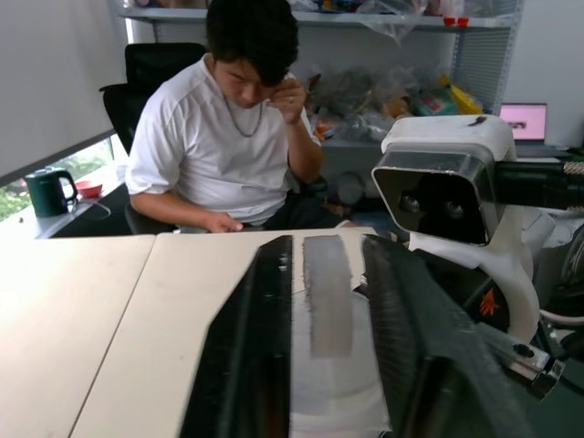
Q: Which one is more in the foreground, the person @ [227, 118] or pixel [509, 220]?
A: pixel [509, 220]
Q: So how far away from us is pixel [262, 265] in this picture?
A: 8.2 centimeters
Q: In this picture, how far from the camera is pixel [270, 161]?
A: 100.4 centimeters
